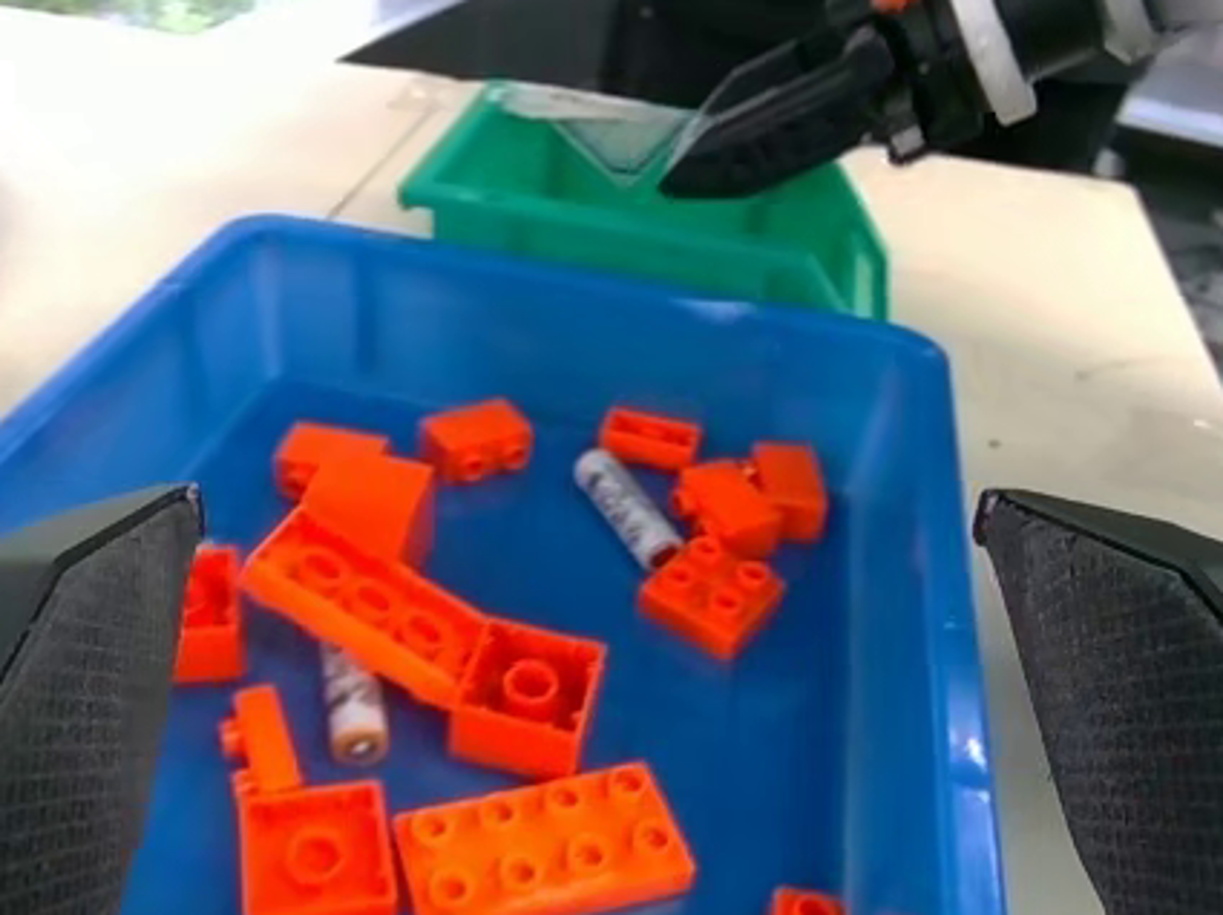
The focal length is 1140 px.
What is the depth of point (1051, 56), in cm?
32.3
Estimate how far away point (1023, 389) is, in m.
0.439
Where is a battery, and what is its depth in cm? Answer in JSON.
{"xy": [625, 507], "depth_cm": 32.4}
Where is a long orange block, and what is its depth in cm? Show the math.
Pixel: (588, 844)
Edge pixels: (411, 883), (675, 825)
Apparent size = √((675 - 411)² + (883 - 825)²) = 270 px
True size ≈ 5.5 cm
Distance = focal length · true size / apparent size = 1140 · 5.5 / 270 = 23.2 cm
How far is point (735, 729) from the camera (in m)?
0.271
